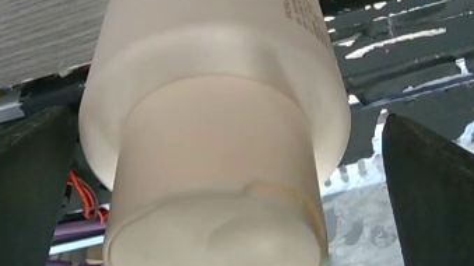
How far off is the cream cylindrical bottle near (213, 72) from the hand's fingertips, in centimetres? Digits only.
3.4
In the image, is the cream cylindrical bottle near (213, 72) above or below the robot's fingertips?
above
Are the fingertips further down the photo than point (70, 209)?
no
